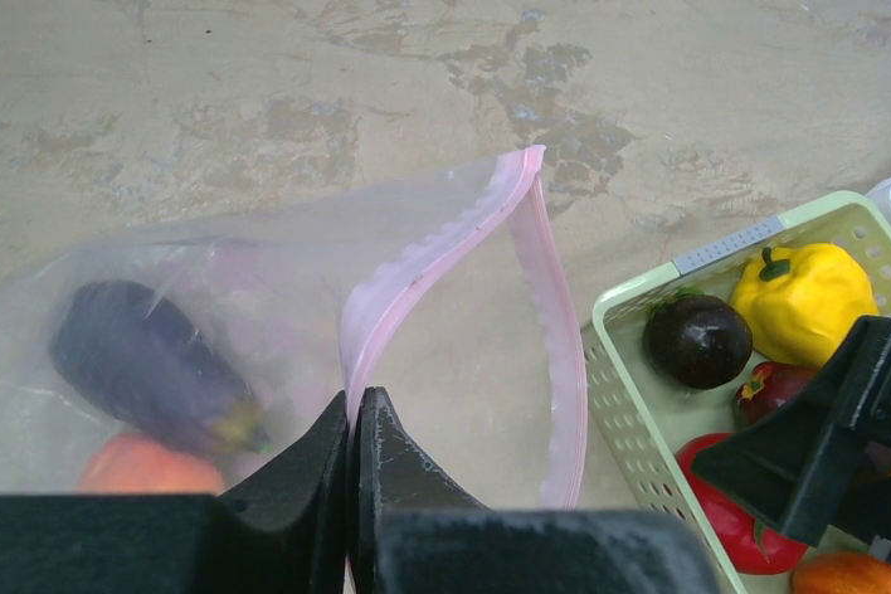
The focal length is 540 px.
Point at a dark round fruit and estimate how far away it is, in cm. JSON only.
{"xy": [696, 332], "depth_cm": 33.7}
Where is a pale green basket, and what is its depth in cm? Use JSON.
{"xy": [685, 414], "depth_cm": 37.6}
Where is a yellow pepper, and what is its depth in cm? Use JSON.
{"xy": [804, 290], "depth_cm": 33.8}
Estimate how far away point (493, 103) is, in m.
0.45
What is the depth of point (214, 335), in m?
0.38
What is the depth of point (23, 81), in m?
0.42
